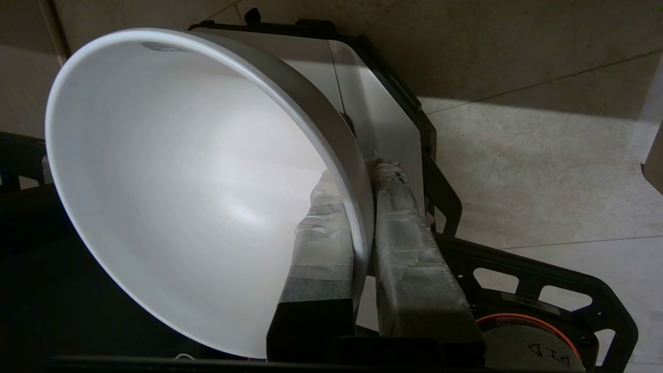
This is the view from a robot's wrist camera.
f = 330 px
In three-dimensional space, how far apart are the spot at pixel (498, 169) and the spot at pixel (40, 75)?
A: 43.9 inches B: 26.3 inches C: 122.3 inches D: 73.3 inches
A
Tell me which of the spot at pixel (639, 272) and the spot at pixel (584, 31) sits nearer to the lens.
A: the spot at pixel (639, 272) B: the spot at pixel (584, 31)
B
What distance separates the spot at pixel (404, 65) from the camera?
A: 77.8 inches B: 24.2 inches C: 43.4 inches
B
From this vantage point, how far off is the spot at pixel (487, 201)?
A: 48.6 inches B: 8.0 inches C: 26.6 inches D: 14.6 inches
C
